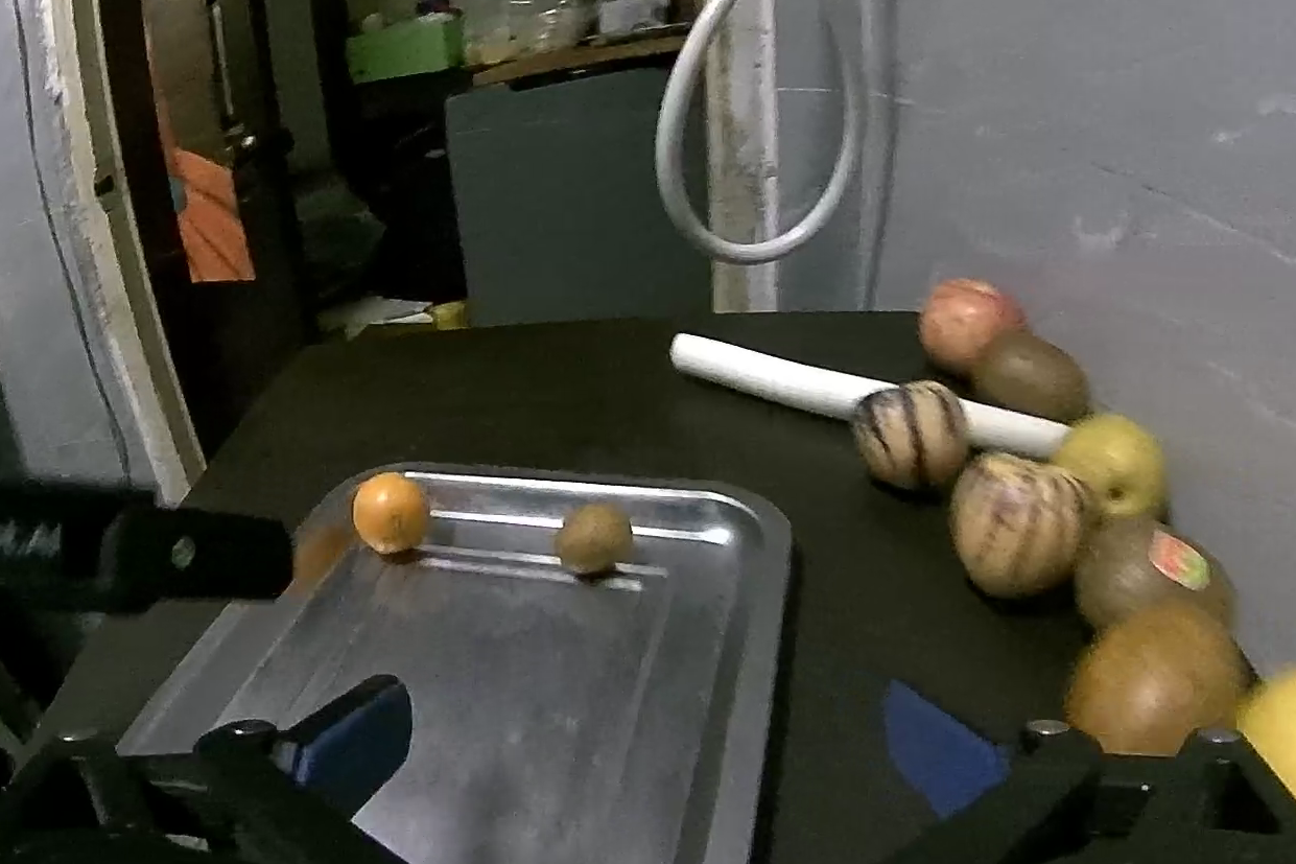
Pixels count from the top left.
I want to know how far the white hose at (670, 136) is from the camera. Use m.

Around 0.578m

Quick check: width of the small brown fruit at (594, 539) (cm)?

Around 2.9cm

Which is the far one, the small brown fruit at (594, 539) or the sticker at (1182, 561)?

The small brown fruit

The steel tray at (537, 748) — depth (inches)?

Around 9.3in

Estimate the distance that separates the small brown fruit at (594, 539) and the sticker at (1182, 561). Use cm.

Around 21.5cm

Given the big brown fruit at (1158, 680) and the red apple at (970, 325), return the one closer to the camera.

The big brown fruit

